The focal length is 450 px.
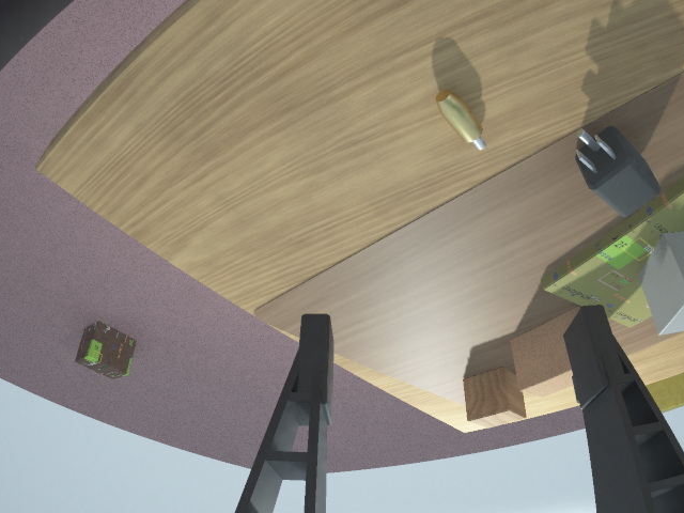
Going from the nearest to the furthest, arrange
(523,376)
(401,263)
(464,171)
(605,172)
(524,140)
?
1. (605,172)
2. (524,140)
3. (464,171)
4. (401,263)
5. (523,376)

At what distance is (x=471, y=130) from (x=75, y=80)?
3.939 ft

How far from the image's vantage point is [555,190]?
24.7cm

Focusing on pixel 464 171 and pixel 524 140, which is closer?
pixel 524 140

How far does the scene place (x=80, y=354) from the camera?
2.063 meters

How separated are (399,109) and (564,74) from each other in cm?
8.3

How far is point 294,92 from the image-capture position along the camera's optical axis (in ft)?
0.663

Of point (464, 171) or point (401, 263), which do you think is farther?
point (401, 263)

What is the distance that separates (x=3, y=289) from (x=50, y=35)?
5.290ft

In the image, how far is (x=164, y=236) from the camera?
0.954ft

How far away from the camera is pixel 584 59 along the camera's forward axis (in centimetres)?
17.7

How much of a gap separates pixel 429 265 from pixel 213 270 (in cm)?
15.5

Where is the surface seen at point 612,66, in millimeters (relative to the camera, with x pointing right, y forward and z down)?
(129, 177, -91)

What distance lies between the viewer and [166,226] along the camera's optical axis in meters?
0.282

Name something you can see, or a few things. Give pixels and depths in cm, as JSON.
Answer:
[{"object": "box", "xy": [544, 357], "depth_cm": 36.5}, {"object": "charger", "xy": [616, 171], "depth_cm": 19.3}, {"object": "plug", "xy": [460, 118], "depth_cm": 19.7}, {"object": "cube", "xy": [494, 398], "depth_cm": 44.6}]

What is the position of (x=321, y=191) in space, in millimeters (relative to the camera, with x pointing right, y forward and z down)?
(-12, 256, -37)

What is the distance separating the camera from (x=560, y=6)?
15.8 cm

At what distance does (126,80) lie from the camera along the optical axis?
0.193 metres
